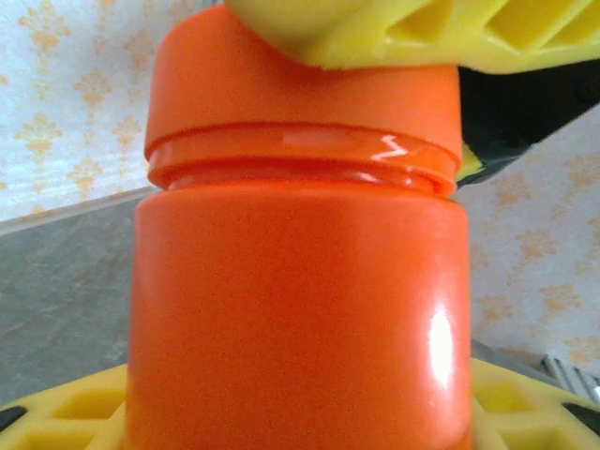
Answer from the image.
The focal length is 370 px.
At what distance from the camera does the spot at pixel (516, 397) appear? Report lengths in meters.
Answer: approx. 0.065 m
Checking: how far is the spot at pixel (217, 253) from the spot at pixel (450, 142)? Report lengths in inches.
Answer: approx. 1.5 in
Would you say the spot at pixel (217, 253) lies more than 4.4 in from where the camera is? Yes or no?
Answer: no
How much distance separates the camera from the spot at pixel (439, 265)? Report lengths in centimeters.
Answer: approx. 5.2 cm
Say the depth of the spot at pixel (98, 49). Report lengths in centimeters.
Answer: approx. 47.8 cm
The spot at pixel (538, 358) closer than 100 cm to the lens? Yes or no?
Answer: yes
